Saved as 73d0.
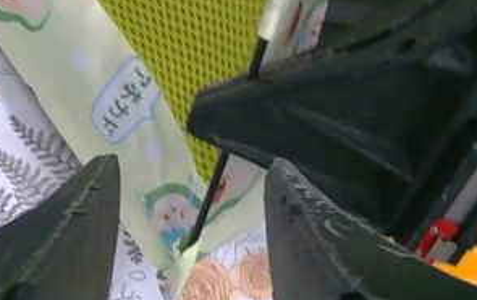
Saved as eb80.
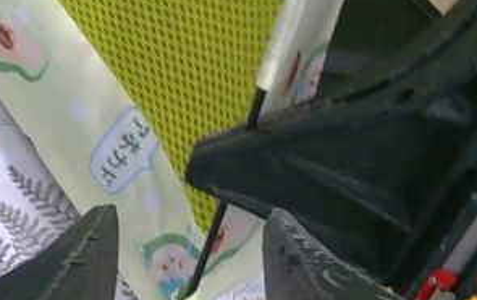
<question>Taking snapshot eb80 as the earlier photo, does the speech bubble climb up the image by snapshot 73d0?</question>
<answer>yes</answer>
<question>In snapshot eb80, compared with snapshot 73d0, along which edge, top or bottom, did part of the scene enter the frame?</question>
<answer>top</answer>
